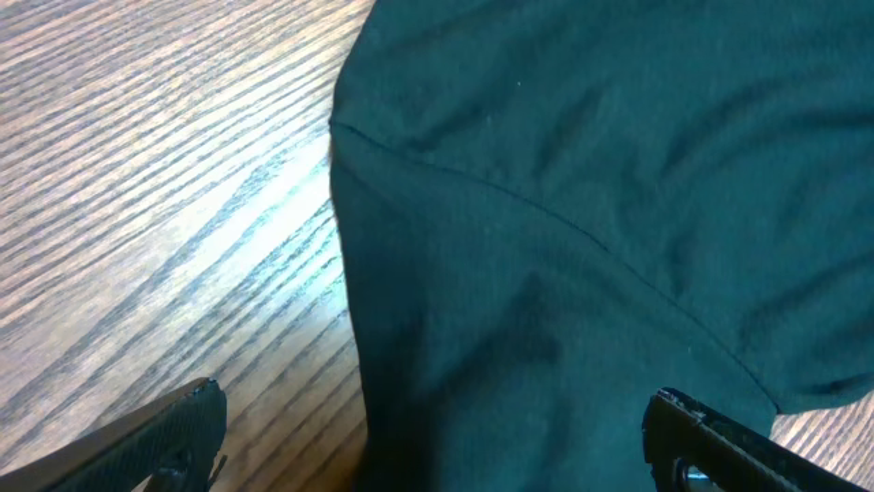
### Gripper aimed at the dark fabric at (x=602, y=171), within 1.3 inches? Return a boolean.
false

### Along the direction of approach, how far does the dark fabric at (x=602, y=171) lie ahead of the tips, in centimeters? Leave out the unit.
10.8

